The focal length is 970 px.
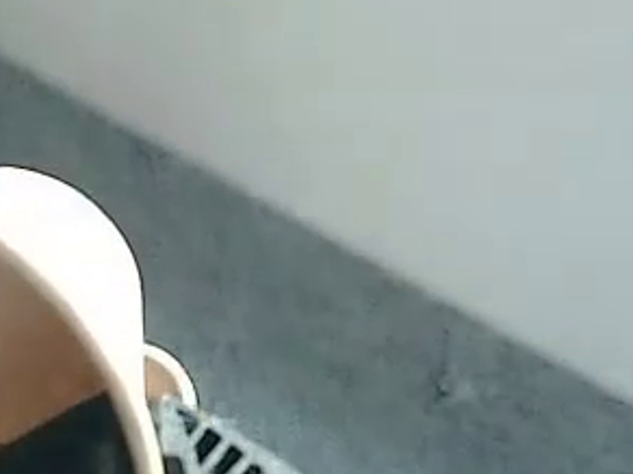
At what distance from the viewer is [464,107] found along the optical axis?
0.435 metres

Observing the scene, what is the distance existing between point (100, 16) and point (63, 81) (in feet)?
0.168

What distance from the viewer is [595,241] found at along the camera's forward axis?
1.463 feet

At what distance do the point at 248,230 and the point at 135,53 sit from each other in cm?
10.8

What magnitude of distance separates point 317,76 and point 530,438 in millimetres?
188

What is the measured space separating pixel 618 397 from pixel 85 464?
0.412 metres

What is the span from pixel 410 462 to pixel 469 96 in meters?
0.158

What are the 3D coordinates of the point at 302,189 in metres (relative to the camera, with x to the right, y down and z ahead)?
(-0.007, -0.024, 0.496)

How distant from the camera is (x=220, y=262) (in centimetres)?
46.8

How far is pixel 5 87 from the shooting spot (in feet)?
1.683

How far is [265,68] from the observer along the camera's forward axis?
1.527ft

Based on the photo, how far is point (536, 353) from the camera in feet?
1.598

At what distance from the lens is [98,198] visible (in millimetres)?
474

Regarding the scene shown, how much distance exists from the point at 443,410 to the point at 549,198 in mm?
105

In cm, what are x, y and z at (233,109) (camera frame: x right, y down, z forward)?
(-4.2, -6.4, 48.6)

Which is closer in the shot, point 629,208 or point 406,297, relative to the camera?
point 629,208

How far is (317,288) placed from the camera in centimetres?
47.6

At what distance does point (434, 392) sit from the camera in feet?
1.475

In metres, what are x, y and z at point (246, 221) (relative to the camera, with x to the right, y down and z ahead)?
(-0.036, -0.008, 0.494)
